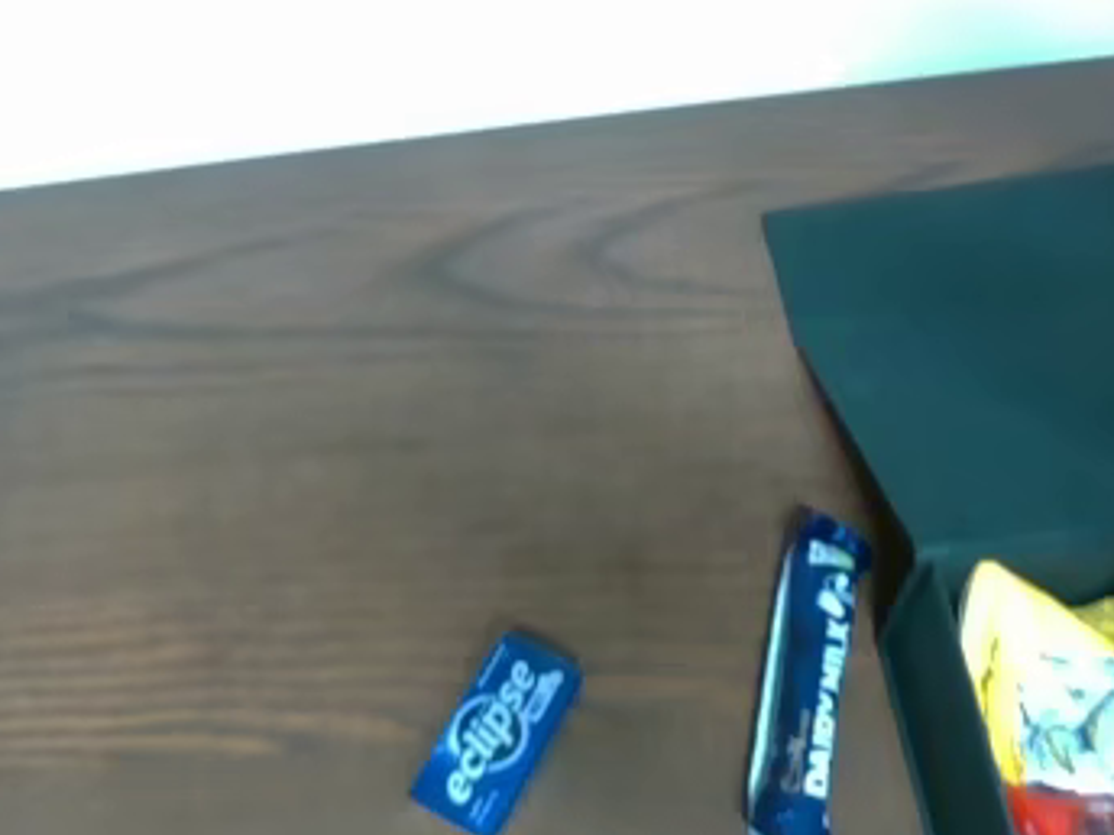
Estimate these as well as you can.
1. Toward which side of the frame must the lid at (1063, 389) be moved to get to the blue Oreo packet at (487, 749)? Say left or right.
left
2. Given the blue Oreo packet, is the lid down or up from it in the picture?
up
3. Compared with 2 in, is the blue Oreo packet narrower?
yes
